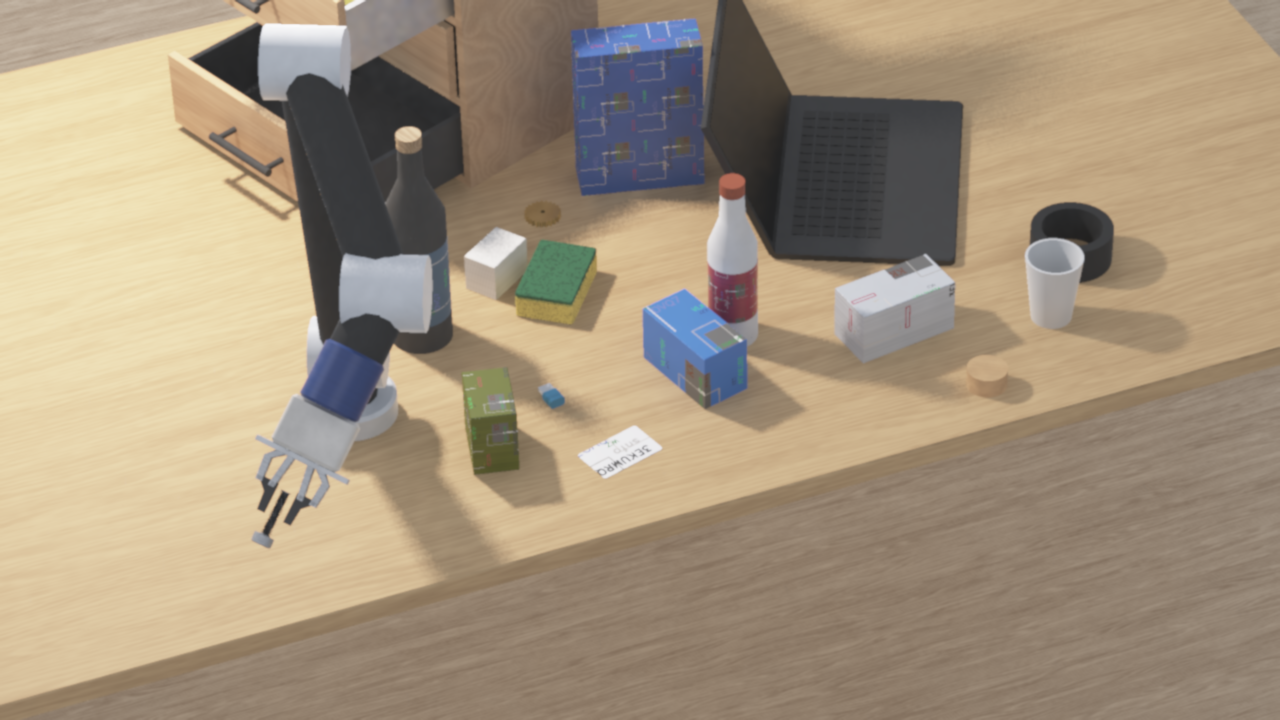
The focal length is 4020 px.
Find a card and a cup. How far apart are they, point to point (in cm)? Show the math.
Card: at (619, 452), depth ≈ 471.4 cm
Cup: at (1053, 281), depth ≈ 482.0 cm
Offset across the image ≈ 55.8 cm
Depth offset = 482.0 - 471.4 = 10.6 cm
Distance = √(offset across the image² + depth offset²) = √(55.8² + 10.6²) = 56.8 cm
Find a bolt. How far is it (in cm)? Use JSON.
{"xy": [275, 514], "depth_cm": 420.4}
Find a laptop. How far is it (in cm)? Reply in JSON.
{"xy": [831, 159], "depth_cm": 513.1}
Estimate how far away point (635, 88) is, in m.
5.007
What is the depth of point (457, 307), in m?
4.932
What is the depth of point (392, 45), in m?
4.916
